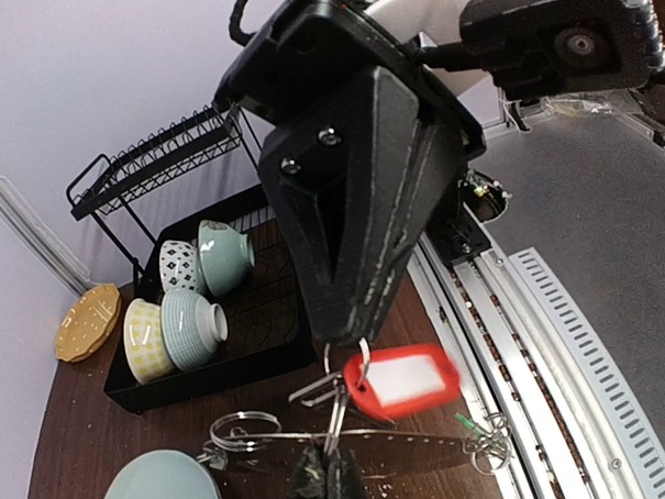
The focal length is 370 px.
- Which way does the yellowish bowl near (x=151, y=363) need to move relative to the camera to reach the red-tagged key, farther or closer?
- closer
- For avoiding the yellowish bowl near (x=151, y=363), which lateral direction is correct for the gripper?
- right
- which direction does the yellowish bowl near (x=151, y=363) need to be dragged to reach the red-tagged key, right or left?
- right
